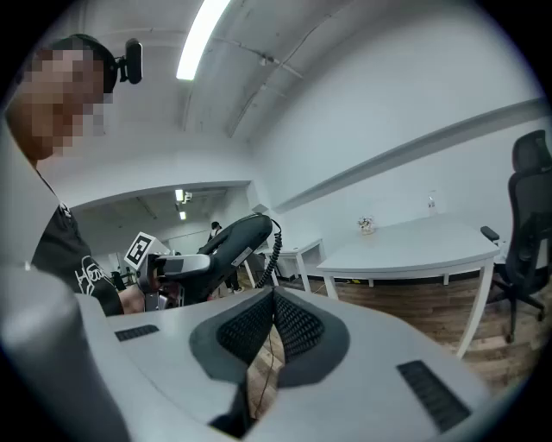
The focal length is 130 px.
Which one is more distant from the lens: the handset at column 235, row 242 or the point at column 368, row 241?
The point at column 368, row 241.

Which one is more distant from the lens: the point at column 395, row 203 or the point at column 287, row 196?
The point at column 287, row 196.

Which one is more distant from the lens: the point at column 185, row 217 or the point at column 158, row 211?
The point at column 185, row 217.

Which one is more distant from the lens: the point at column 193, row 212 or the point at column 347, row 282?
The point at column 193, row 212.

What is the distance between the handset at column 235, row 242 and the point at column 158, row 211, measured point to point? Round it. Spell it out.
Six hundred sixty-one centimetres.

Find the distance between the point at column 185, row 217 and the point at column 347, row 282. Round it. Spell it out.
Six hundred fifty-two centimetres.

